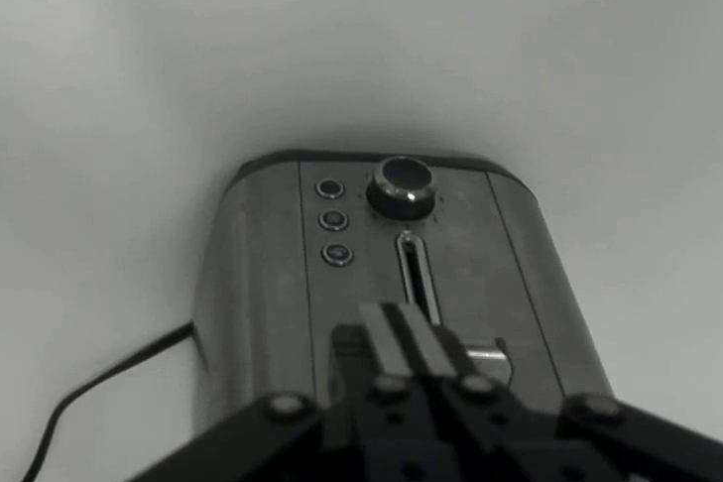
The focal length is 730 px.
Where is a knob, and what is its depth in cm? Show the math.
Pixel: (399, 191)
Endpoints: (368, 188), (434, 188)
Span in the image = 434 - 368 = 66 px
True span ~ 2.6 cm
Distance = focal length * true span / span in the image = 730 * 2.6 / 66 = 28.8 cm
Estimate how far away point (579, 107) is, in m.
0.32
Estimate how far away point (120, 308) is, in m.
0.41
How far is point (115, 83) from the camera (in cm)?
31.6
